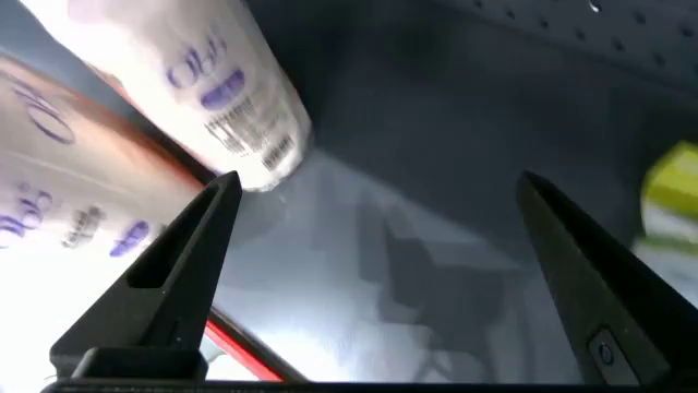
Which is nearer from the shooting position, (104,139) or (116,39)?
(116,39)

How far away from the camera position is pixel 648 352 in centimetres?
6.4

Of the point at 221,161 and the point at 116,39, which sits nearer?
the point at 116,39

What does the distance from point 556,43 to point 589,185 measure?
113mm

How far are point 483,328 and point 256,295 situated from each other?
15.1 centimetres

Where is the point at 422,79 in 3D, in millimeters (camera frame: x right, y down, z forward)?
(58, -92, 278)

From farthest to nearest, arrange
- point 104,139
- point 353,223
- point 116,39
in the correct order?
point 353,223 → point 104,139 → point 116,39

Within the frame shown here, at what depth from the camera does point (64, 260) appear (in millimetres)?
168

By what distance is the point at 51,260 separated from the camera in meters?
0.164

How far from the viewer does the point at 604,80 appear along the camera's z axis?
0.251 m

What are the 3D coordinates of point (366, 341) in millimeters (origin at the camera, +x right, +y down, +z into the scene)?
(12, 92, 228)

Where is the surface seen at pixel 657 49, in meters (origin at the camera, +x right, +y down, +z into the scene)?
(0.202, -0.097, 0.232)

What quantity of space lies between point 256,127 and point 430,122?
13.1 centimetres

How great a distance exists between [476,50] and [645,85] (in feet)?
0.381

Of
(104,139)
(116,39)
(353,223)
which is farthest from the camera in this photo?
(353,223)

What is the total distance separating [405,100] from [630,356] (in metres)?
0.232

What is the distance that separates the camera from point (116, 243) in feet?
0.603

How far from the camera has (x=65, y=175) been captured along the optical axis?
0.152 meters

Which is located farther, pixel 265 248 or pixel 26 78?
pixel 265 248

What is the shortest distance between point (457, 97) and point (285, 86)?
0.132 metres

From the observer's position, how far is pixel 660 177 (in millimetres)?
199

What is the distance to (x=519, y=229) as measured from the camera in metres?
0.231

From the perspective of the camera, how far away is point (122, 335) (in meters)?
0.065
